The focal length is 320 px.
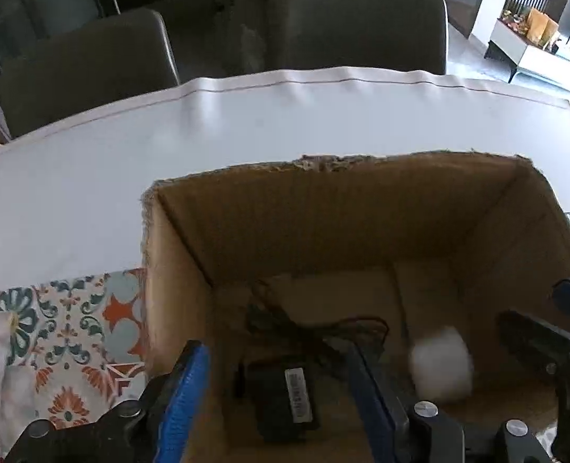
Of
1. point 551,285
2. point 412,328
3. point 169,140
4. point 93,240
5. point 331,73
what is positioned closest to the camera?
point 551,285

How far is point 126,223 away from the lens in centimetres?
32.0

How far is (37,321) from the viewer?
0.262m

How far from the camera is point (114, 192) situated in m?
0.343

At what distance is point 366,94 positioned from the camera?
0.429m

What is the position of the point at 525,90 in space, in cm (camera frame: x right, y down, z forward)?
(49.9, -31.2, 49.1)

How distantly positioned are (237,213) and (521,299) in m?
0.208

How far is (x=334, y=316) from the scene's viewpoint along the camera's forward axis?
26.0 cm

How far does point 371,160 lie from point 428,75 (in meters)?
0.429

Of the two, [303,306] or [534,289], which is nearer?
[534,289]

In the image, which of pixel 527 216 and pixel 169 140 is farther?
pixel 169 140

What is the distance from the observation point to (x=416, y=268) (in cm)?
27.6

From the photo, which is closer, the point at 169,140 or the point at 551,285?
the point at 551,285

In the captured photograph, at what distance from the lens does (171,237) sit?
0.165 meters

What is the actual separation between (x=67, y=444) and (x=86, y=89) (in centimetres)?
56.1

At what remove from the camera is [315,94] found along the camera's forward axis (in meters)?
0.426

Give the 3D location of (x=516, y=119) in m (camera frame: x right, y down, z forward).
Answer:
(0.400, -0.207, 0.433)

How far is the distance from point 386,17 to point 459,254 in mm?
530

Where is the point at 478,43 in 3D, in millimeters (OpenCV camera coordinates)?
(1628, -1650, 2050)

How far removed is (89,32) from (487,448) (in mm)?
626

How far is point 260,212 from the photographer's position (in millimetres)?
179

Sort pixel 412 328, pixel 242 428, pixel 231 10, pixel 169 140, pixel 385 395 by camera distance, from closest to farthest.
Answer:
1. pixel 385 395
2. pixel 242 428
3. pixel 412 328
4. pixel 169 140
5. pixel 231 10

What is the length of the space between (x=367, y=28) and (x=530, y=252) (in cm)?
56.2
